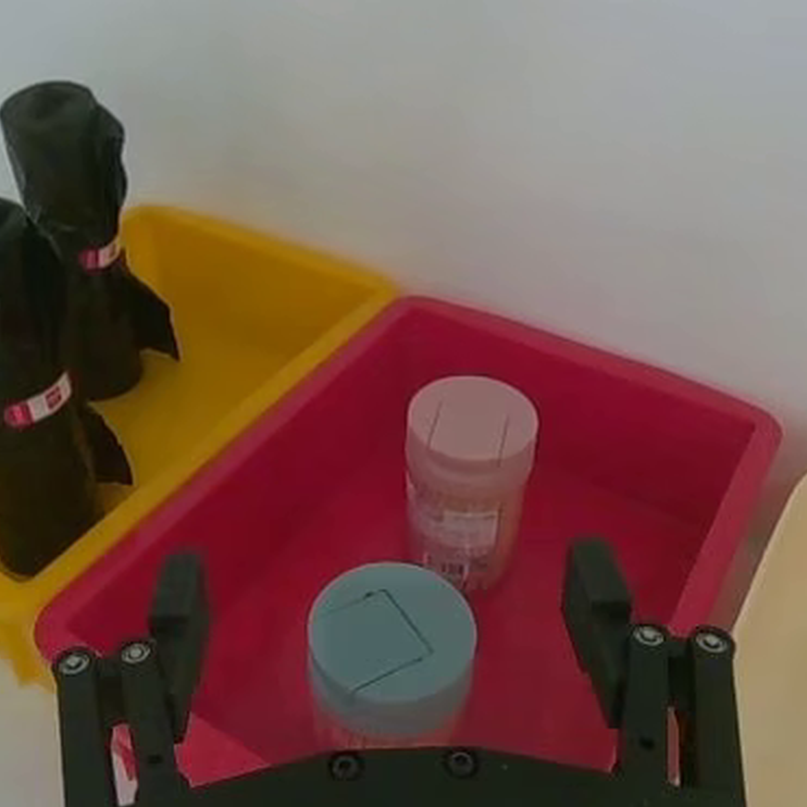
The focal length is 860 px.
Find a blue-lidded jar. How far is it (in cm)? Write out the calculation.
Position in the image: (392, 653)
Edge pixels: (309, 651), (475, 651)
Apparent size = 475 - 309 = 166 px
Actual size: about 4.7 cm
Distance from the camera = focal length * actual size / apparent size = 860 * 4.7 / 166 = 24.3 cm
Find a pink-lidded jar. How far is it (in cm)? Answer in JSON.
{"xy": [473, 457], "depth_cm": 31.0}
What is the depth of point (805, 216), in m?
0.314
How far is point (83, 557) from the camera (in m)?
0.288
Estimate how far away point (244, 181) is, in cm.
47.4
